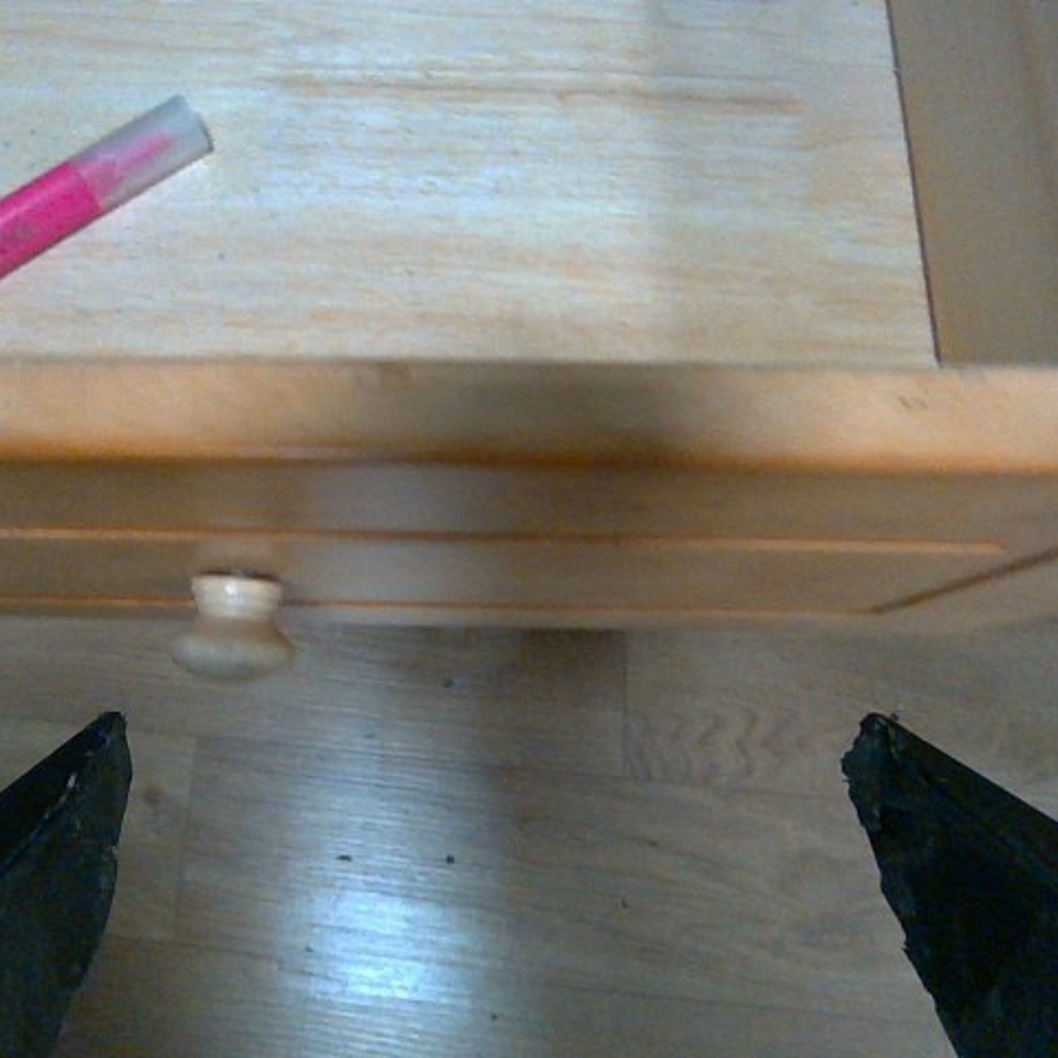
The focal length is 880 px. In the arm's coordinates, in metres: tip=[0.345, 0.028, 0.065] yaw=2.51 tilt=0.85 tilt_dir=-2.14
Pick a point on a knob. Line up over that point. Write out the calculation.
Knob: pixel (232, 644)
Spot straight below the gripper: (454, 811)
Error right in the image ≈ -0.044 m
Error up in the image ≈ 0.023 m
Image right, in the arm's axes = (cos(yaw), sin(yaw)) = (cos(2.51), sin(2.51)) = (-0.807, 0.590)
Image up, in the arm's axes = (-sin(yaw), cos(yaw)) = (-0.590, -0.807)
Move = error right × image right + error up × image up = -0.044 × (-0.807, 0.590) + 0.023 × (-0.590, -0.807) = (0.022, -0.045) m
New position = tip + move = (0.345, 0.028) + (0.022, -0.045) = (0.367, -0.017) m
Distance to move = √(0.022² + (-0.045)²) = 0.050 m
Lined up already (within 0.02 m)? 0.050 ≥ 0.02, so no
